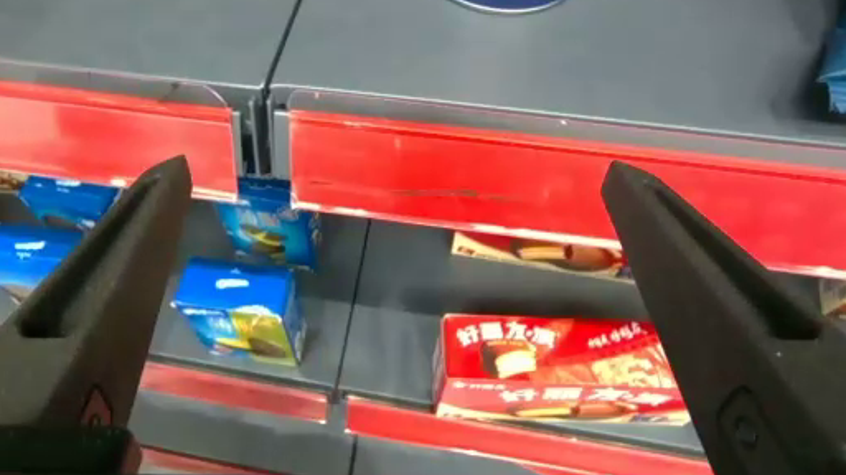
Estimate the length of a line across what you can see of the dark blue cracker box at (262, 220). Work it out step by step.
Physical span ~ 9.2 cm
Edges: (222, 216), (319, 226)
Span in the image = sqrt((319 - 222)**2 + (226 - 216)**2) = 98 px
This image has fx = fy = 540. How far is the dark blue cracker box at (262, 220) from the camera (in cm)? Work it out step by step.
Distance = focal length * physical span / span in the image = 540 * 9.2 / 98 = 50.7 cm
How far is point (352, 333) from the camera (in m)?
0.534
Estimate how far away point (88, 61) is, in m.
0.215
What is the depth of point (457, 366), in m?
0.429
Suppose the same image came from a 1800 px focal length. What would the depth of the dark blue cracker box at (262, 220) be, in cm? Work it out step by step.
Distance = focal length * physical span / span in the image = 1800 * 9.2 / 98 = 169.0 cm
